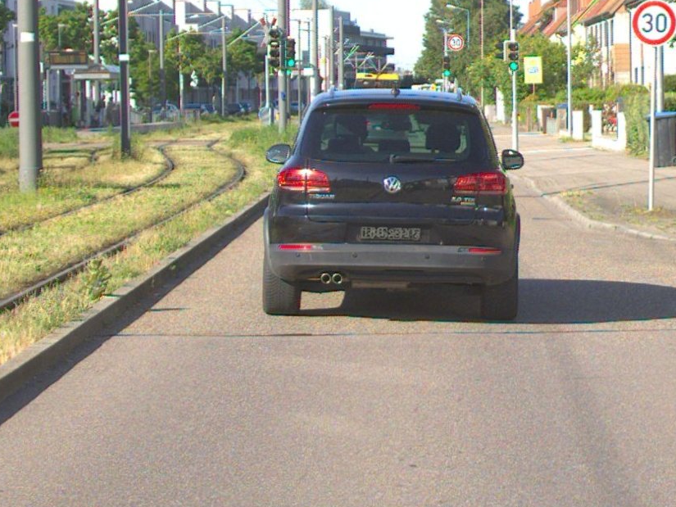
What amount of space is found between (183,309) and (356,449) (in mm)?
8199

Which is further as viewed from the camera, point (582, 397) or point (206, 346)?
point (206, 346)

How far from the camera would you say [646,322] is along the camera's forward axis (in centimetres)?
2056

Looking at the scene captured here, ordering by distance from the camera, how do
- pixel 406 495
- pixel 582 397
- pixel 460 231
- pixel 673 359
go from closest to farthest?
pixel 406 495 < pixel 582 397 < pixel 673 359 < pixel 460 231

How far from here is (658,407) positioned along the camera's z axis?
48.6ft

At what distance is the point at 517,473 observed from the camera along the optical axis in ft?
39.5

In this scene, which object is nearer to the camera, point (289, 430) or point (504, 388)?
point (289, 430)

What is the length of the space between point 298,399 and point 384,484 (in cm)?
327

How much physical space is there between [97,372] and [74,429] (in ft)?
9.03

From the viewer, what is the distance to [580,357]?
17.7 metres

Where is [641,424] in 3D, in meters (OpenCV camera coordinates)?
(1.52, 0.85, 13.98)

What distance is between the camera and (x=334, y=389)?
605 inches

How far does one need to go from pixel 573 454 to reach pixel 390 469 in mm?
1076

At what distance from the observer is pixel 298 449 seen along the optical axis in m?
12.8

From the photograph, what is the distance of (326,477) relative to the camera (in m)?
11.8

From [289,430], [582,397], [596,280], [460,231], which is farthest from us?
[596,280]

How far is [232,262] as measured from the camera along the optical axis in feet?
85.8

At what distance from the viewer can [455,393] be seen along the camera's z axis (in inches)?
603

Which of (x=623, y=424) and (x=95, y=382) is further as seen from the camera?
(x=95, y=382)

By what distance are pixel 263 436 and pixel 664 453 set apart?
1.88m

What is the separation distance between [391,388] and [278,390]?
633 millimetres

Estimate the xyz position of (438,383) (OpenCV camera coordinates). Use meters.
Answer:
(0.56, 0.73, 15.80)

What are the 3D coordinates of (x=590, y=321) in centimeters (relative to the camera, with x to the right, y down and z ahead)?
(184, 49, 2044)
